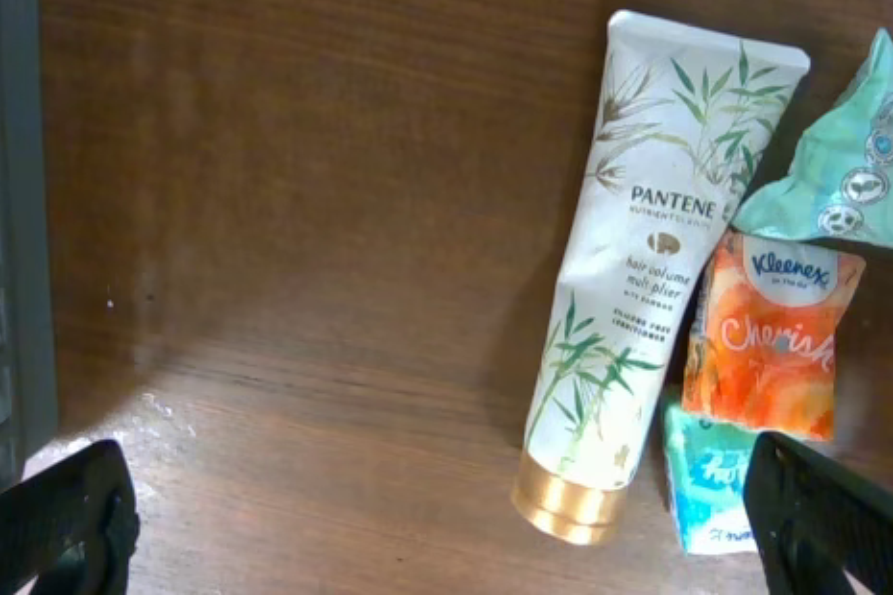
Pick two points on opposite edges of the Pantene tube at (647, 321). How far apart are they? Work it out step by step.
Real span ≈ 21.4 cm
Opposite edges: (599, 542), (712, 30)
Span in pixels = √((712 - 599)² + (542 - 30)²) = 524 px
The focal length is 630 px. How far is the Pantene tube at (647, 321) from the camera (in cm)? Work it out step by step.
Distance from the camera = focal length × real span / span in pixels = 630 × 21.4 / 524 = 25.7 cm
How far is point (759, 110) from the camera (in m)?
0.233
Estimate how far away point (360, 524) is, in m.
0.328
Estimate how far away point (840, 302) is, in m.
0.235
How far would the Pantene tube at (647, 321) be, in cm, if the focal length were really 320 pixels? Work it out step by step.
Distance from the camera = focal length × real span / span in pixels = 320 × 21.4 / 524 = 13.1 cm
